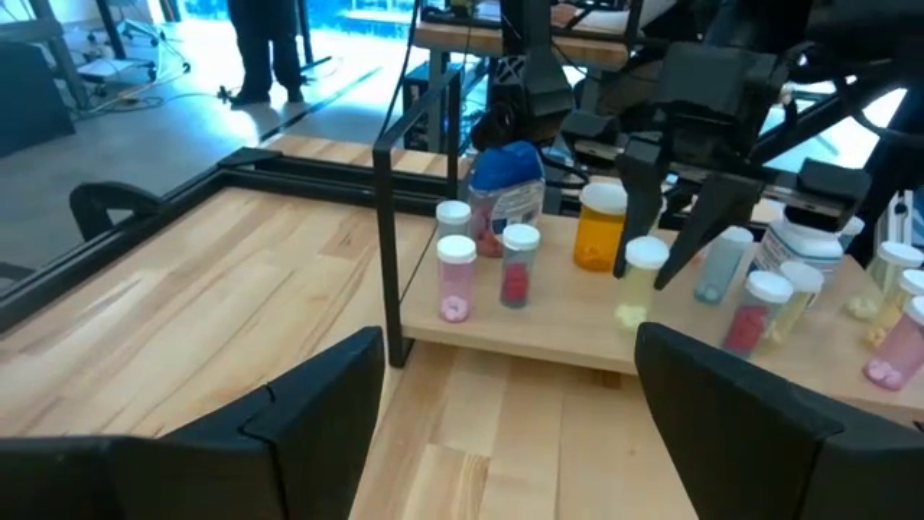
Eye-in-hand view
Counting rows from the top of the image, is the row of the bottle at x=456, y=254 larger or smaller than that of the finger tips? The row number is smaller for the bottle at x=456, y=254.
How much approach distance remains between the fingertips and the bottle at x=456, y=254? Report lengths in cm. Something like 20.0 centimeters.
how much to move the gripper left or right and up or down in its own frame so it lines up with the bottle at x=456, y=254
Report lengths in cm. It's 1.7 centimeters left and 4.5 centimeters down.
